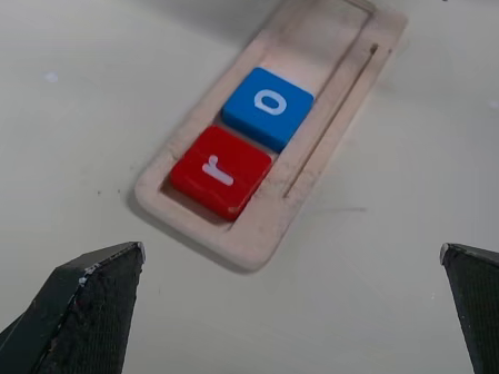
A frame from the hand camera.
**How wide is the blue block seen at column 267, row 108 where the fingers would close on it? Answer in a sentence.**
From the image, the width of the blue block seen at column 267, row 108 is estimated at 3.1 cm.

